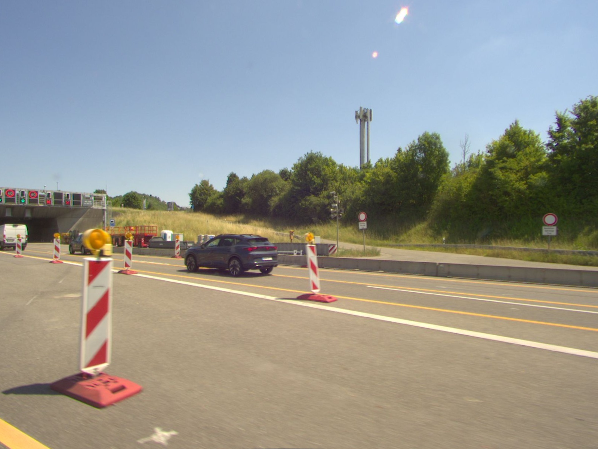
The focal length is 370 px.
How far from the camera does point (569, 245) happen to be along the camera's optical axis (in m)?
26.1

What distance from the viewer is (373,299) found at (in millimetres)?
8822

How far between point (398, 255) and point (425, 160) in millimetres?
16997

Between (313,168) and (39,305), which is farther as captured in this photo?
(313,168)

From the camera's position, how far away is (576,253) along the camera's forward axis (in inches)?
869

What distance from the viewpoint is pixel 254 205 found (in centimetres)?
7652

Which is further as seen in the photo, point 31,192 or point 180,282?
point 31,192

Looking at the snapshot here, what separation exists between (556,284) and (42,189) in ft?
236

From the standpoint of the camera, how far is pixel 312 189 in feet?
189

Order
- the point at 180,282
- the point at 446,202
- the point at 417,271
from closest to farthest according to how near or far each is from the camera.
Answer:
the point at 180,282, the point at 417,271, the point at 446,202

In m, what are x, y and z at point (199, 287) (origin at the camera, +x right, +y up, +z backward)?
(-2.87, -1.72, -10.34)

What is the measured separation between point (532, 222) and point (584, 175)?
5.17 m

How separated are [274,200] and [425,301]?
58458 mm

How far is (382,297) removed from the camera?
898 cm

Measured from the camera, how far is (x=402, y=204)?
46.3m

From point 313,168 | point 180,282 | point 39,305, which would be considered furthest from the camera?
point 313,168

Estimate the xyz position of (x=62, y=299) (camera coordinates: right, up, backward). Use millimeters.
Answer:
(-5504, -1668, -8282)

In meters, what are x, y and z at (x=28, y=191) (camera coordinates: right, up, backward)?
(-45.04, 5.33, -59.36)

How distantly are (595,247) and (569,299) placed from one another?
19364 millimetres

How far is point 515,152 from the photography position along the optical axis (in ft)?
116

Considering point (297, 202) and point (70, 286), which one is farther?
point (297, 202)

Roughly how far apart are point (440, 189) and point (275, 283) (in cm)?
3567

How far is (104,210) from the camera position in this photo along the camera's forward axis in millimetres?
69392
